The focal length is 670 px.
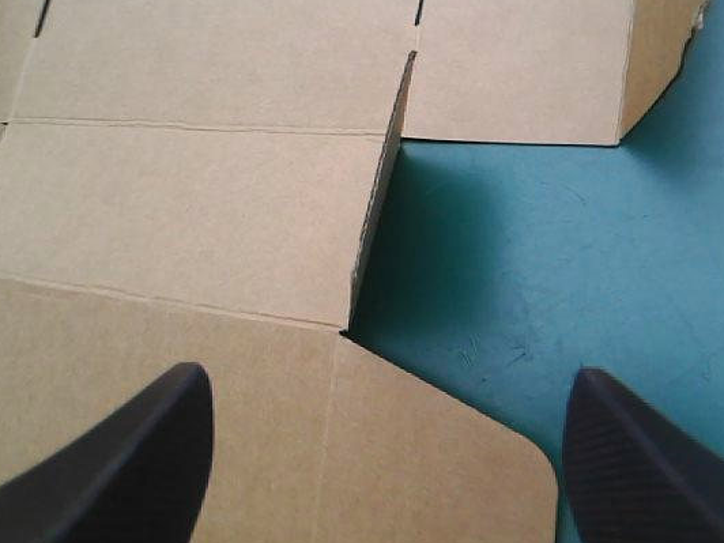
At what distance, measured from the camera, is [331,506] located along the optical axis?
30.2cm

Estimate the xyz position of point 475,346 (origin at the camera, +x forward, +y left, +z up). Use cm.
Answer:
(28.8, -4.9, -3.2)

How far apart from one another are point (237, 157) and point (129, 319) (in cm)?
10.4

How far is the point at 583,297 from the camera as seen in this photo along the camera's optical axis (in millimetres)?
273

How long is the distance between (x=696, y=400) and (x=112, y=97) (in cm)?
34.8

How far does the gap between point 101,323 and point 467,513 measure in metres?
0.22

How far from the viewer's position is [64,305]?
38.6 centimetres

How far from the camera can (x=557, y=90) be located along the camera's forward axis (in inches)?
11.54

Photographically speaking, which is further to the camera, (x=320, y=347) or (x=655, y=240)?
(x=320, y=347)

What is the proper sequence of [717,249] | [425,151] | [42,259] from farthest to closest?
[42,259], [425,151], [717,249]

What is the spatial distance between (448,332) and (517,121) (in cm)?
9.9

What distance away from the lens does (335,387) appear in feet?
1.02

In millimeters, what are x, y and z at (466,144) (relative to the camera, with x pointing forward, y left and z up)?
(307, -48, 59)

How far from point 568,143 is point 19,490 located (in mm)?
255

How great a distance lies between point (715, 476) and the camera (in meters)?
0.09

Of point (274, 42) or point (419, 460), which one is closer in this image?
point (419, 460)

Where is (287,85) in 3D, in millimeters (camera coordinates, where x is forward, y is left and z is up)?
(355, 39, 99)

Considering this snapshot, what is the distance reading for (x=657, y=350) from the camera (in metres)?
0.26

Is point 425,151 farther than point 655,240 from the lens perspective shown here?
Yes

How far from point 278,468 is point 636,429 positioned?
0.796ft

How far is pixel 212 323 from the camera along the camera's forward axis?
0.34 meters

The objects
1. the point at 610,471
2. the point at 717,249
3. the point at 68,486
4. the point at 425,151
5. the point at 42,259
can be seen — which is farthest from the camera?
the point at 42,259

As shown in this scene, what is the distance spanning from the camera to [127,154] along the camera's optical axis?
1.276 feet
